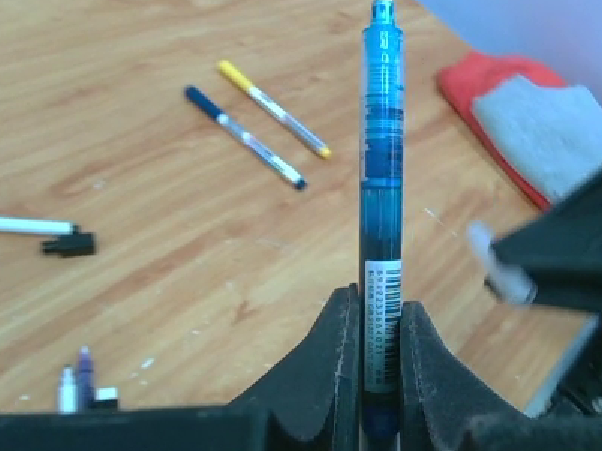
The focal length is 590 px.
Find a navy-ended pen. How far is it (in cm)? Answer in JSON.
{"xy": [193, 96], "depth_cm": 52.5}
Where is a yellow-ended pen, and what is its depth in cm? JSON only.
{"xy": [223, 66], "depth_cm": 56.3}
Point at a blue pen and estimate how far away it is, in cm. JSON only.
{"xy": [381, 156], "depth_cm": 12.4}
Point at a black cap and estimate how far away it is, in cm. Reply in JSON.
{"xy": [81, 243], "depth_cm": 39.9}
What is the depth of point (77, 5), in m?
0.548
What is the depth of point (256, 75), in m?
0.585
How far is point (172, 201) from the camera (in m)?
0.460
